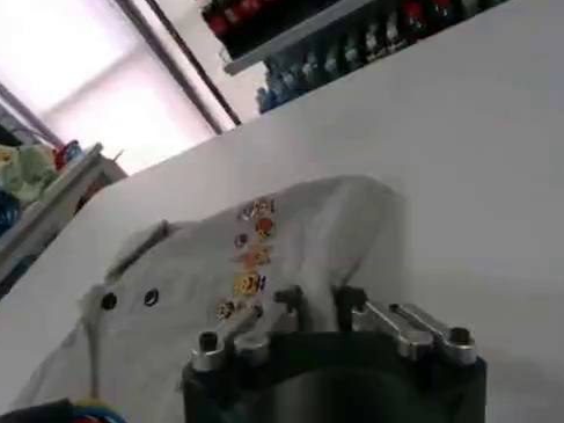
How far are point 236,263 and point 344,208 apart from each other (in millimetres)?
94

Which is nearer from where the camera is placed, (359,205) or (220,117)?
(359,205)

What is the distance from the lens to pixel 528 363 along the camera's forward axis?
0.472 feet

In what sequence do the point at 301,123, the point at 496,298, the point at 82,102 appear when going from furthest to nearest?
1. the point at 82,102
2. the point at 301,123
3. the point at 496,298

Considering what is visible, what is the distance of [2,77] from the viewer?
257.1cm

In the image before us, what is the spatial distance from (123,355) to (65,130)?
289.4cm

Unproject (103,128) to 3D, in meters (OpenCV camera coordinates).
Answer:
(-1.175, -0.551, 2.640)

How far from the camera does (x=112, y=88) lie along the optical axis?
2.388 metres

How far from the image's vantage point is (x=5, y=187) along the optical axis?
1.125m

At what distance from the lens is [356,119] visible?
14.87 inches

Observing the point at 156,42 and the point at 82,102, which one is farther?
the point at 82,102

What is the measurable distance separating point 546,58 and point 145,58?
7.365ft

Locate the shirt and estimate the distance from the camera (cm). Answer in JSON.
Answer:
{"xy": [227, 276], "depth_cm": 29.1}

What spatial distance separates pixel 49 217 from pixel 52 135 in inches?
81.21

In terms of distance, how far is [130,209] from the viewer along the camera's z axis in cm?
57.8

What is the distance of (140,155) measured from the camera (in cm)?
273.2

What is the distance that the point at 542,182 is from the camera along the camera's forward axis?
0.658 feet

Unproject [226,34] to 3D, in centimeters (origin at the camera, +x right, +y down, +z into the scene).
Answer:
(-18.2, -58.8, 129.9)
